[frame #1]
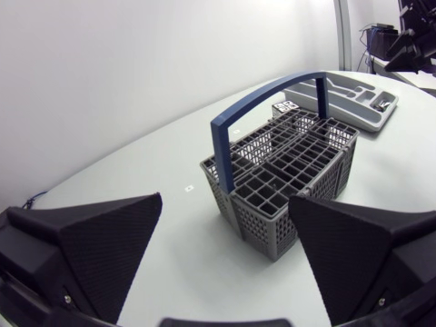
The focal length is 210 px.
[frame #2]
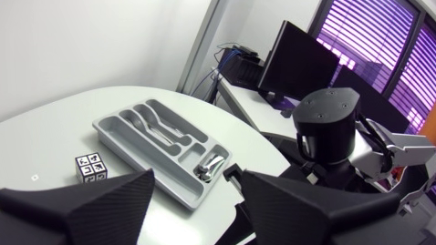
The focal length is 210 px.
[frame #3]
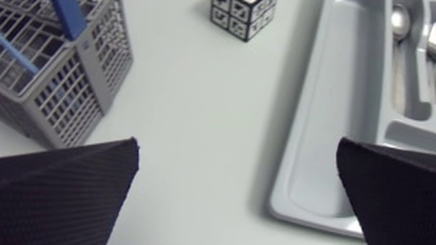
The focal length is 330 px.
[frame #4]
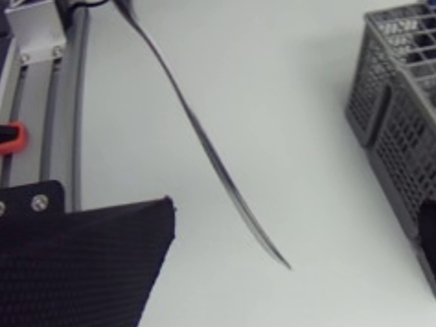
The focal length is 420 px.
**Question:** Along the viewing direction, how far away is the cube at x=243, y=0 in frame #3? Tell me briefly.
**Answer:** Somewhere near 35.0 cm.

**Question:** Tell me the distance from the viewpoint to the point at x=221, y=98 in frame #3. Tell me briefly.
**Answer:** Maybe 35.6 cm.

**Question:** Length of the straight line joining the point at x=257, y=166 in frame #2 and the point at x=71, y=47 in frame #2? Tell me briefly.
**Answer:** Straight line: 78.8 cm.

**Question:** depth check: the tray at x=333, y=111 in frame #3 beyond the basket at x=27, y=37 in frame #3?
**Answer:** yes

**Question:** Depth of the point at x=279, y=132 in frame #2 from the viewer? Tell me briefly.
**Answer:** Maybe 108.4 cm.

